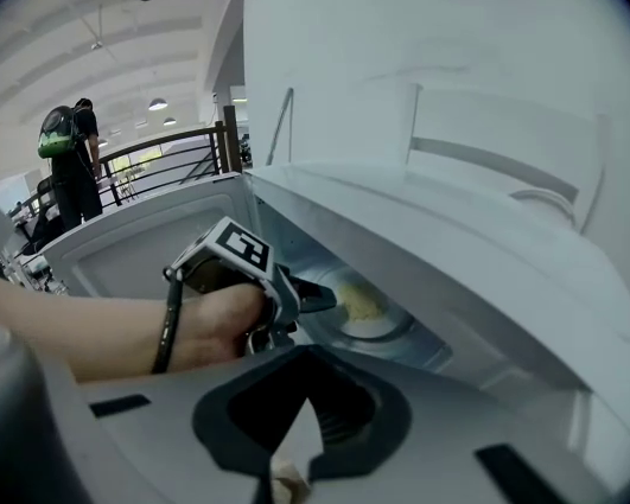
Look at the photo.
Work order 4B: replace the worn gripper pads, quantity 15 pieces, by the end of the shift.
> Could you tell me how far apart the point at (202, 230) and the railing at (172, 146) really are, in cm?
258.7 cm.
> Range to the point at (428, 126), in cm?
27.5 cm.
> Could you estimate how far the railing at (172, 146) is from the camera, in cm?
173.2 cm.
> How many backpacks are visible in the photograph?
One
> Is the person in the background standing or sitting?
Standing
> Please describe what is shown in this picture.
A hand with a gripper bearing a black-and-white marker reaches into a white appliance containing some pale yellow material, while a person wearing a backpack stands in the background.
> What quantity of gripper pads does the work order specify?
15 pieces
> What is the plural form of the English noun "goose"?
Geese
